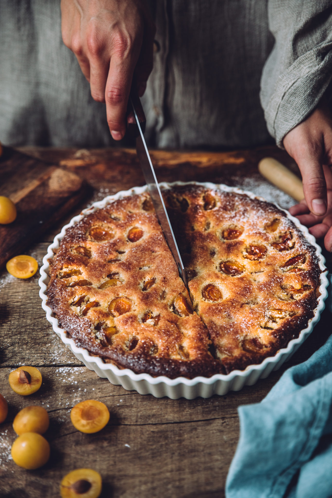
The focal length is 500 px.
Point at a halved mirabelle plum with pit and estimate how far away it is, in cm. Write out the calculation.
Position in the image: (89, 416)
Edge pixels: (70, 418), (109, 413)
Span in pixels = √((109 − 70)² + (418 − 413)²) = 39 px
True span ≈ 3.3 cm
Depth = focal length × true span / span in pixels = 500 × 3.3 / 39 = 42.3 cm
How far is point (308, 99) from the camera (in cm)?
53.3
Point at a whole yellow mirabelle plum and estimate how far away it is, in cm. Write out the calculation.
Position in the image: (30, 450)
Edge pixels: (11, 452), (49, 449)
Span in pixels = √((49 − 11)² + (452 − 449)²) = 38 px
True span ≈ 3.0 cm
Depth = focal length × true span / span in pixels = 500 × 3.0 / 38 = 39.5 cm
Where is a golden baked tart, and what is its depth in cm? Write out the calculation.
Position in the image: (154, 297)
Edge pixels: (49, 288), (317, 278)
Span in pixels = √((317 − 49)² + (288 − 278)²) = 268 px
True span ≈ 26.0 cm
Depth = focal length × true span / span in pixels = 500 × 26.0 / 268 = 48.5 cm
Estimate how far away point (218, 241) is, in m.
0.527
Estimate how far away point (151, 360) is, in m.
0.425
